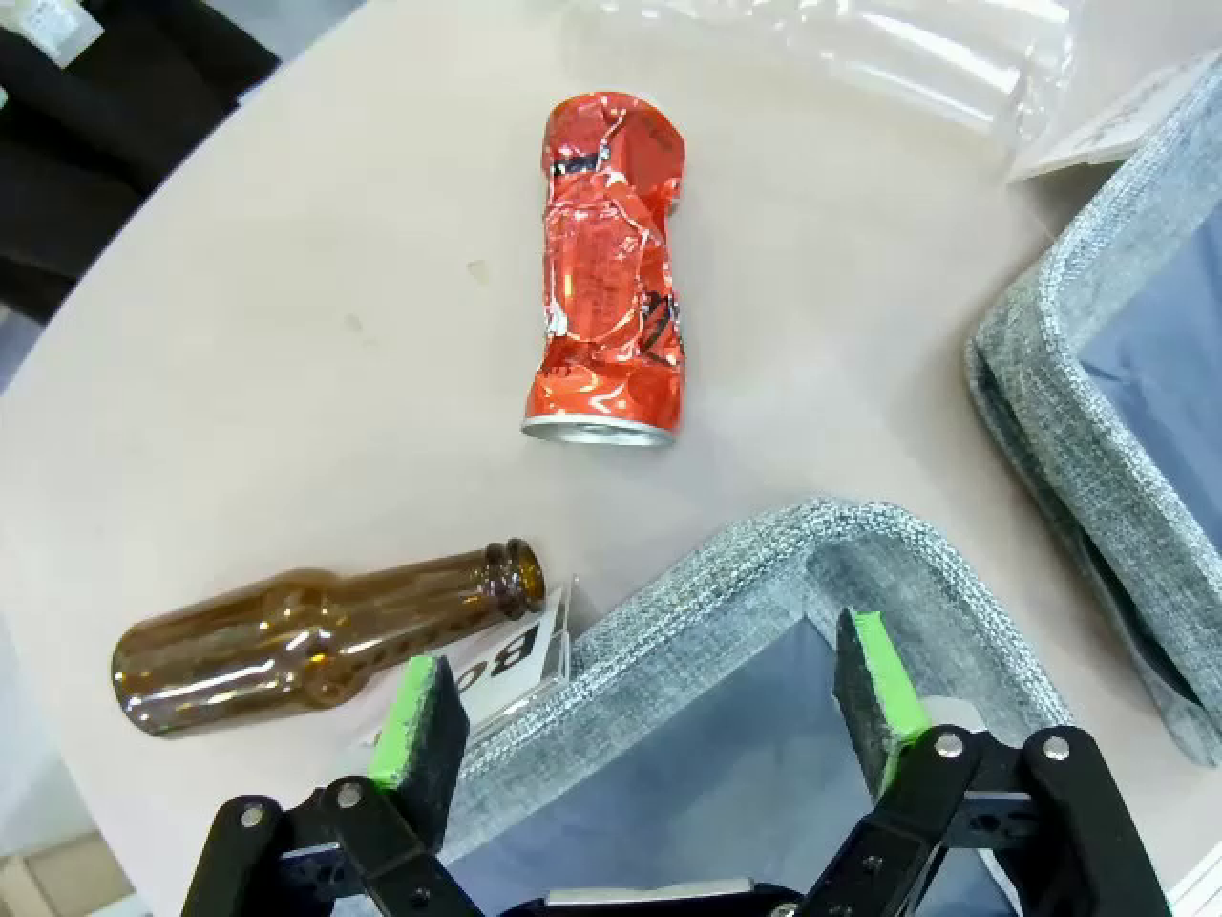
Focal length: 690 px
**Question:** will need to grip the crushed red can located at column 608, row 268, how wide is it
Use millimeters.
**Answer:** It's about 43 millimeters across.

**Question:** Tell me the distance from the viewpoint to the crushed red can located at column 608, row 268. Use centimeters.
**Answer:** It's roughly 21.9 centimeters from the lens.

